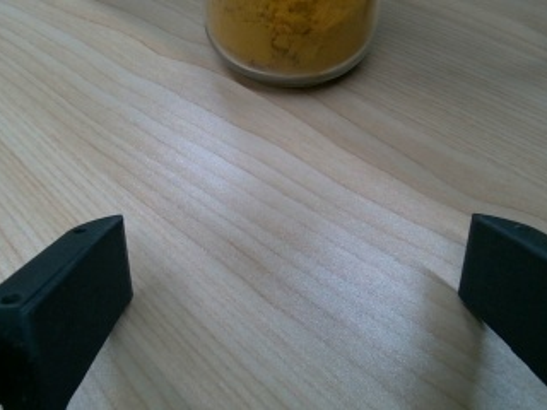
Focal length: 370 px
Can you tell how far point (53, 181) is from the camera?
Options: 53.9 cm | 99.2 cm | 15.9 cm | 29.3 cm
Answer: 15.9 cm
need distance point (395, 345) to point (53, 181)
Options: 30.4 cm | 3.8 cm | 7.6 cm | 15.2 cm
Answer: 15.2 cm
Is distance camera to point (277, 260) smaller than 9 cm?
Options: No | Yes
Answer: No
